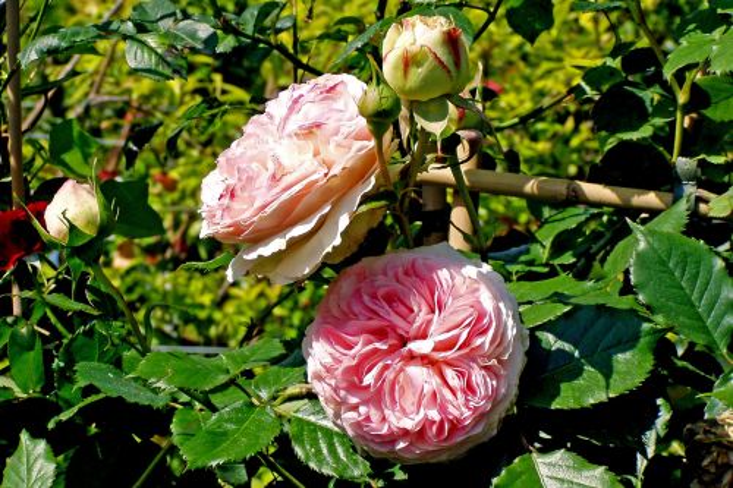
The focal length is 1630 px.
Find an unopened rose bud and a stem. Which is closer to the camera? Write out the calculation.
Unopened rose bud: pixel (425, 57), depth ≈ 64.5 cm
Stem: pixel (680, 116), depth ≈ 87.2 cm
Comparison: 64.5 < 87.2
Answer: unopened rose bud
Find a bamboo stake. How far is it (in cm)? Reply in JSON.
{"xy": [559, 189], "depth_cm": 83.7}
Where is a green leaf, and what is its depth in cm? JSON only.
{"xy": [588, 358], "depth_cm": 69.3}
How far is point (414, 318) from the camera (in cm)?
67.3
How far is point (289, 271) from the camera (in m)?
0.67
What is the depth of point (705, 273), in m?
0.70
